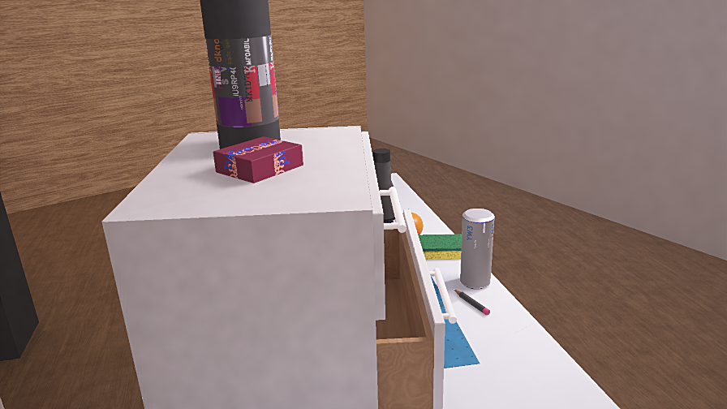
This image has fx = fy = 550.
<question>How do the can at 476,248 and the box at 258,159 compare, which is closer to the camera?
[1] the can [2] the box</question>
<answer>2</answer>
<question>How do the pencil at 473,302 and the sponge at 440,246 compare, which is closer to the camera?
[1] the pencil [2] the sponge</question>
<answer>1</answer>
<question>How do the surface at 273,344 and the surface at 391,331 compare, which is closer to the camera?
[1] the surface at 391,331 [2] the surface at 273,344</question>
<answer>2</answer>
